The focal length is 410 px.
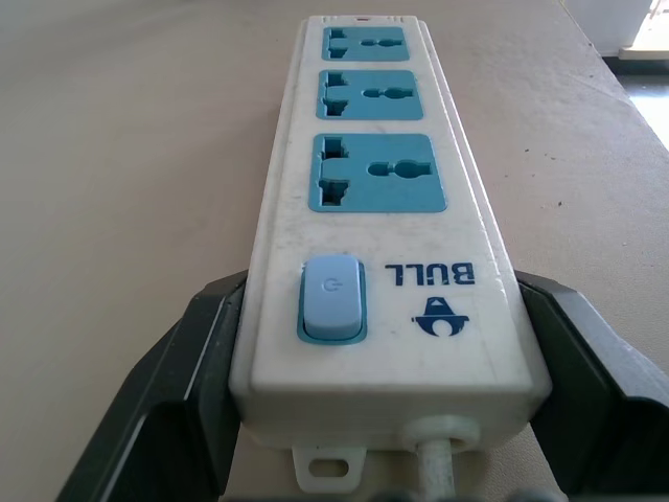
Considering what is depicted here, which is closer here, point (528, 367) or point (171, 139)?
point (528, 367)

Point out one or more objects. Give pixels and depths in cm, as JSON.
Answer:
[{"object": "blue switch", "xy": [332, 299], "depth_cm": 7.6}]

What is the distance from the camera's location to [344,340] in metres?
0.074

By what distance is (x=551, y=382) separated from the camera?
0.071m

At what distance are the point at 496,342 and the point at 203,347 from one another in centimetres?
5.0

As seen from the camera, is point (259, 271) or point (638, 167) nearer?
point (259, 271)

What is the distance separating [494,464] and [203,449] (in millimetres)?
61

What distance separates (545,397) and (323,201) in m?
0.064

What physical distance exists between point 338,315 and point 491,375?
0.092ft

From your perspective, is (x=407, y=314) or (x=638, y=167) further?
(x=638, y=167)

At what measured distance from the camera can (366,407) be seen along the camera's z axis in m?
0.073

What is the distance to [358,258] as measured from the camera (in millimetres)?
87

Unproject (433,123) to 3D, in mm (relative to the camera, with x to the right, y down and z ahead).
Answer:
(29, -38, 121)

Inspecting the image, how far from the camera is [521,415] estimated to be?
0.242 feet

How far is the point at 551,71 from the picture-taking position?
205 millimetres

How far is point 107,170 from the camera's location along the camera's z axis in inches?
6.41

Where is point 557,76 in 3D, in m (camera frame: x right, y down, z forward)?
(0.111, -0.088, 0.201)

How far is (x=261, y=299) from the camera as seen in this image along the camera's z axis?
8.1 cm
